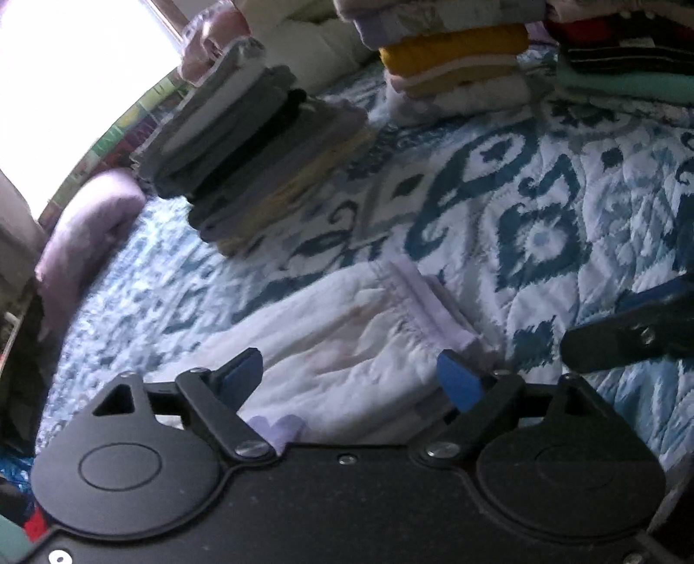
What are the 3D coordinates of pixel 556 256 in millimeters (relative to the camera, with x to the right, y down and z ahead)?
(143, -16, 189)

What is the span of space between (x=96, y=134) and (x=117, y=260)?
0.897 metres

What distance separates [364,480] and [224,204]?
406 millimetres

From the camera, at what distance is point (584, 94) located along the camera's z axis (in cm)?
24.9

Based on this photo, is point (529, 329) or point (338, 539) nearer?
point (338, 539)

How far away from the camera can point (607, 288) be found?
15.8 centimetres

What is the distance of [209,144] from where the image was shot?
361 millimetres

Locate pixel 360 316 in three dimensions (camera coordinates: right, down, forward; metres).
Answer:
(0.007, 0.022, 0.188)

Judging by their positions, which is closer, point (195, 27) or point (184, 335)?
point (184, 335)

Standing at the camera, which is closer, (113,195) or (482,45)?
(482,45)

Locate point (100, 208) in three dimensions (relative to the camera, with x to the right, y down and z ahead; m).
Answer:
(-0.894, -0.257, 0.890)

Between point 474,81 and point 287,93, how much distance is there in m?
0.243

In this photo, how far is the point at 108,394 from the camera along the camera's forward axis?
72 mm

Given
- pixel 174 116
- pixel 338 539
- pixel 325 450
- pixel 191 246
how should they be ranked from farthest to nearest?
pixel 191 246 > pixel 174 116 > pixel 325 450 > pixel 338 539

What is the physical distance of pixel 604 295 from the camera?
6.14 inches

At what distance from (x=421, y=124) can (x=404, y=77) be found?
71mm

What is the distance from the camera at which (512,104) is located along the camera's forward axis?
31.5 cm

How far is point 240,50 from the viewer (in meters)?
0.311

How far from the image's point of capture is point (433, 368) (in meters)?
0.154

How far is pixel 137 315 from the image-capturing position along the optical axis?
1.555 feet

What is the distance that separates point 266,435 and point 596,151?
0.338m

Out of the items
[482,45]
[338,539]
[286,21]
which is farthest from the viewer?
[286,21]

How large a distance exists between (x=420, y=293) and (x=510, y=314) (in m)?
0.060
